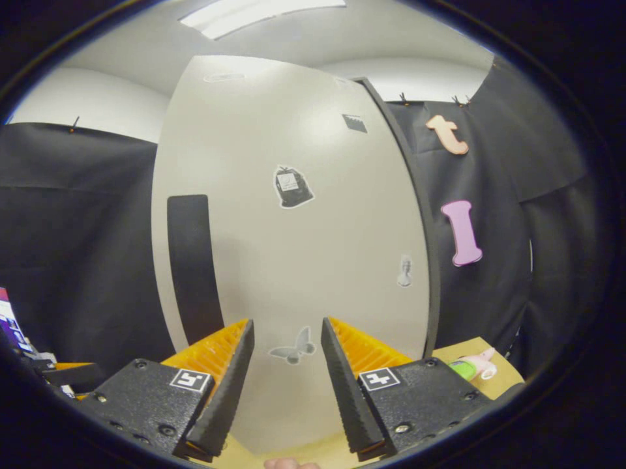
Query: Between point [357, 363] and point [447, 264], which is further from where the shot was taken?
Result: point [447, 264]
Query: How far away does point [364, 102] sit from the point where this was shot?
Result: 34.0 cm
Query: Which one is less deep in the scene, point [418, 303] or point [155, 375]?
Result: point [155, 375]
